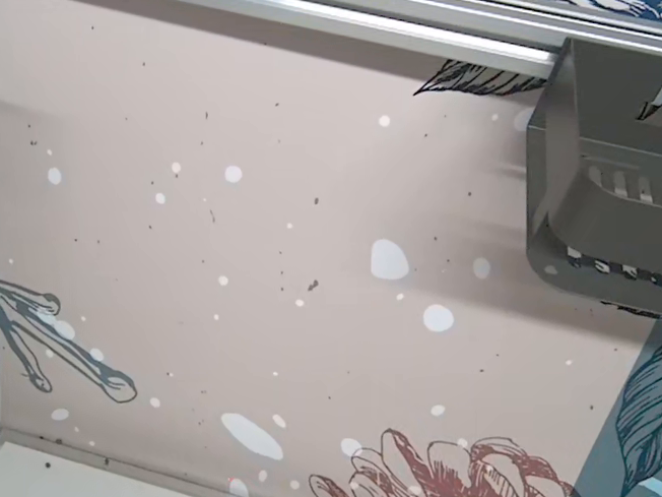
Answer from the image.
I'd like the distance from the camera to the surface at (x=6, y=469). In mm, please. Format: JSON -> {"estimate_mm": 573}
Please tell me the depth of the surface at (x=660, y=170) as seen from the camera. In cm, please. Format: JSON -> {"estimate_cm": 44.1}
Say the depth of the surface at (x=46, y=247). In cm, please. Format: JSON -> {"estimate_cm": 55.9}
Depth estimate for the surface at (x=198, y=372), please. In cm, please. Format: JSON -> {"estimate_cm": 59.5}
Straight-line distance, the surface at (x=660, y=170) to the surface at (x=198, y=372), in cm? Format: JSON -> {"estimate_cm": 37.5}
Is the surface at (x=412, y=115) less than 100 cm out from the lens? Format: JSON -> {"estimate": true}
